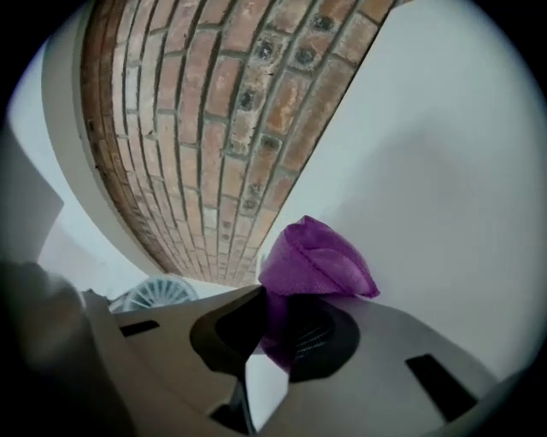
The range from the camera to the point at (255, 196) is 34.0 cm.
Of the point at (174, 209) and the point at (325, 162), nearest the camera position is the point at (325, 162).
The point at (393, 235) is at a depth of 7.9 cm.
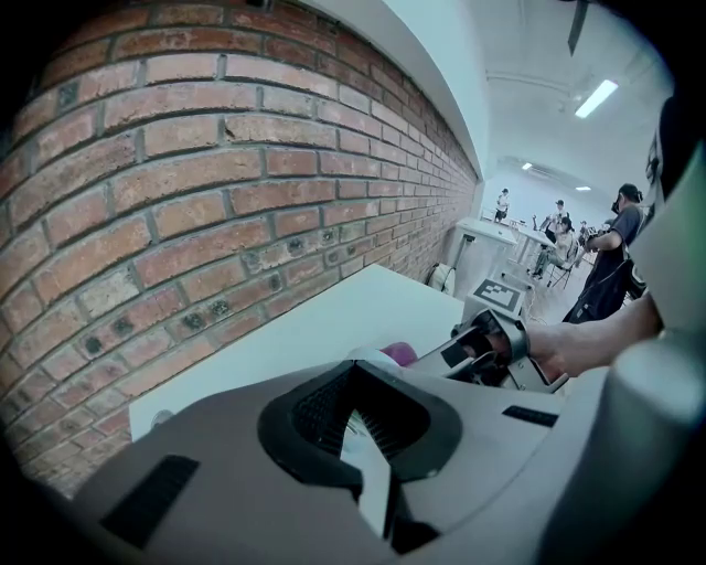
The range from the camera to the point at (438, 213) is 110.6 cm.
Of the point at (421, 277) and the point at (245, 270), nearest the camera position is the point at (245, 270).
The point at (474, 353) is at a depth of 13.7 cm.
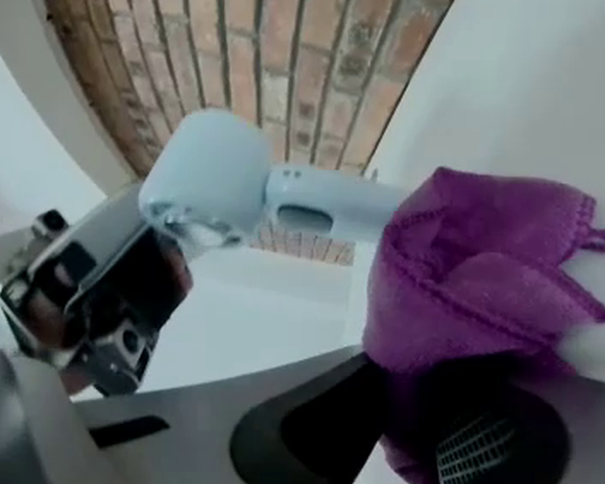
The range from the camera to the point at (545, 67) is 7.3 cm.
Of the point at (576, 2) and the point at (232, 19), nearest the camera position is the point at (576, 2).
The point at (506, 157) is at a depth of 10.4 cm.
